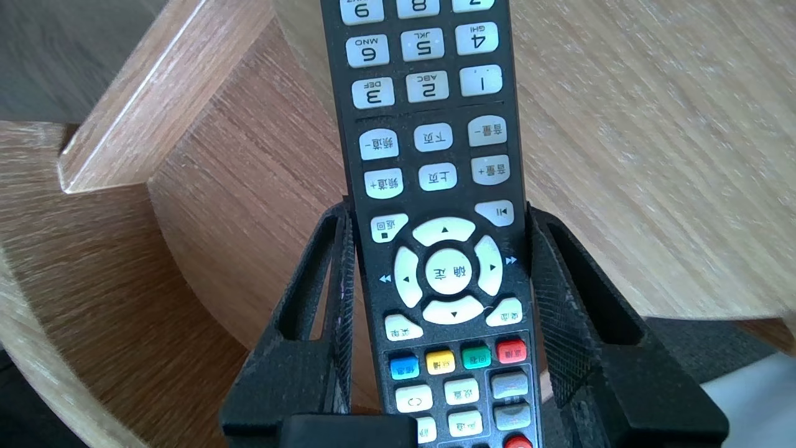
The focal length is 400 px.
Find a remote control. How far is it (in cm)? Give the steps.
Pixel: (421, 53)
Edge pixels: (355, 230), (524, 216)
Size in pixels = √((524 − 355)² + (230 − 216)²) = 170 px
Physical size ≈ 4.6 cm
Depth = focal length × physical size ÷ size in pixels = 400 × 4.6 ÷ 170 = 10.8 cm
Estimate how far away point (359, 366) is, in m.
0.279
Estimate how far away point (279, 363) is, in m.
0.071
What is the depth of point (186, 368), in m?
0.244
